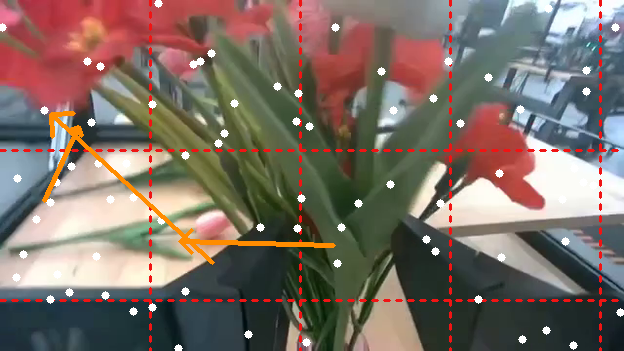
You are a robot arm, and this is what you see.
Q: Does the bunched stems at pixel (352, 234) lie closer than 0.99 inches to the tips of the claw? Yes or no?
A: yes
